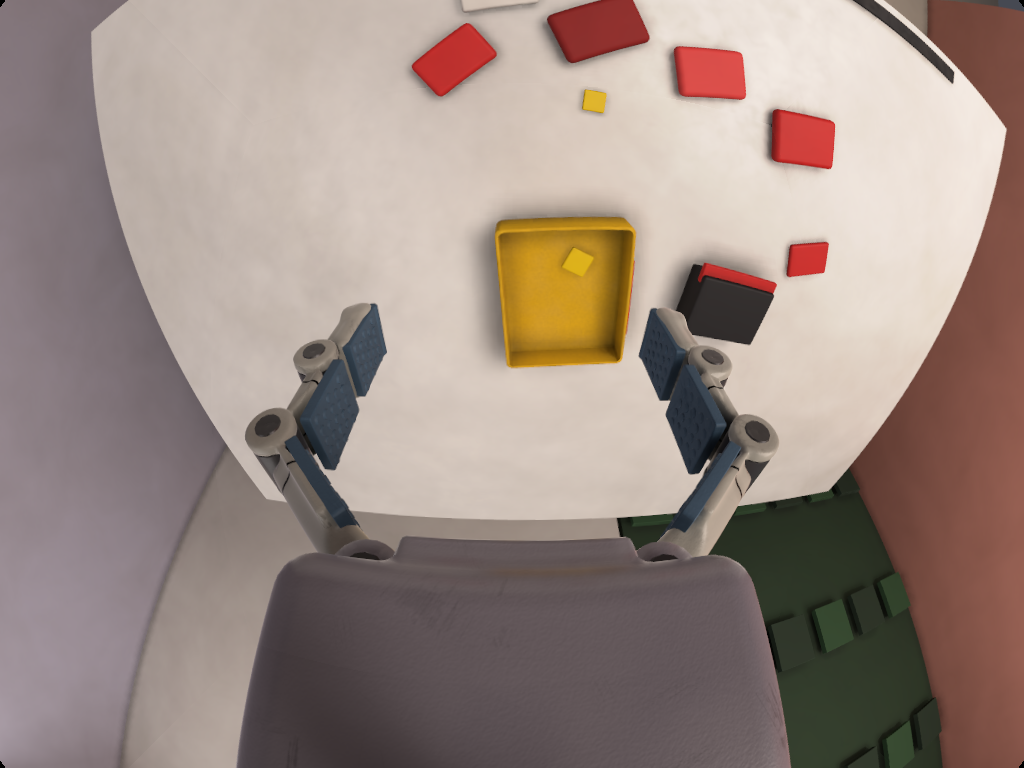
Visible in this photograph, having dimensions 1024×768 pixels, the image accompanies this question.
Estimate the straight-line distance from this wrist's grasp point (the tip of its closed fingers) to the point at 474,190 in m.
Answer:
0.40

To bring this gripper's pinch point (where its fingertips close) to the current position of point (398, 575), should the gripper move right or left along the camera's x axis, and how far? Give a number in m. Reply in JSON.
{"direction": "left", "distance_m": 0.016}

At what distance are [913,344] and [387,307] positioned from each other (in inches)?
47.97

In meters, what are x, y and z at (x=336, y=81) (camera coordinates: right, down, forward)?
(-0.222, -0.383, 0.342)

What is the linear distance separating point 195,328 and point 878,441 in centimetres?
248.0

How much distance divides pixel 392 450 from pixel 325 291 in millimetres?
389

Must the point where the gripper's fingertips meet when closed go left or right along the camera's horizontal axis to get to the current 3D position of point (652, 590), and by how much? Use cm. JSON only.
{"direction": "right", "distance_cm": 1.9}

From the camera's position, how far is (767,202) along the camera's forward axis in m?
0.44

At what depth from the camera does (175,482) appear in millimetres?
1097

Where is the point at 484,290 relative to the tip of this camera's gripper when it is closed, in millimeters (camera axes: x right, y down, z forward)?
(-41, -119, 416)

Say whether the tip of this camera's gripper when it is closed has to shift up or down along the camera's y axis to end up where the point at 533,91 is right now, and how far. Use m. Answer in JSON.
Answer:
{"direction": "up", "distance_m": 0.334}

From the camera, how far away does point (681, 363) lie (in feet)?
0.38

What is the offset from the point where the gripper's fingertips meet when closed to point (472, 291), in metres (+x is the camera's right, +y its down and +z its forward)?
(-0.059, -0.118, 0.417)

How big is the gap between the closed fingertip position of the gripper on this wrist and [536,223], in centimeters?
36.9

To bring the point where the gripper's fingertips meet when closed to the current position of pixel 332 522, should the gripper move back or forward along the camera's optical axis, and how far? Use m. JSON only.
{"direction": "back", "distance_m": 0.068}

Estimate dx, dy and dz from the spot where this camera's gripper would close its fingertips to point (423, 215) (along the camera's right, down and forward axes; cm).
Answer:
(-12.1, -20.9, 33.8)

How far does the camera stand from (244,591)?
3.218 ft

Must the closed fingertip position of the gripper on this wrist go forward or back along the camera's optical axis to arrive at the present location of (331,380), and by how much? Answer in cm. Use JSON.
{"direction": "back", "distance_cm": 3.9}

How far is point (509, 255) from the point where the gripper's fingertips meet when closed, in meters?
0.40

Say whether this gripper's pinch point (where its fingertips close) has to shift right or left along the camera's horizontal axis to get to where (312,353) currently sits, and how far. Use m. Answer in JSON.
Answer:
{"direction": "left", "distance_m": 0.062}
